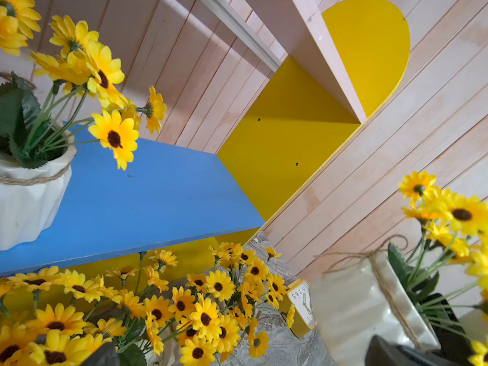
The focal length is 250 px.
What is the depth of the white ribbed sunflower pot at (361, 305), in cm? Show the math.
True size ≈ 8.7 cm
Edge pixels: (322, 337), (409, 298)
Apparent size = sqrt((409 - 322)^2 + (337 - 298)^2) = 95 px
Distance = focal length * true size / apparent size = 250 * 8.7 / 95 = 22.9 cm
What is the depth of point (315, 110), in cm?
46.5
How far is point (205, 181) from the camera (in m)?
0.471
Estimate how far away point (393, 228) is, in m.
0.707
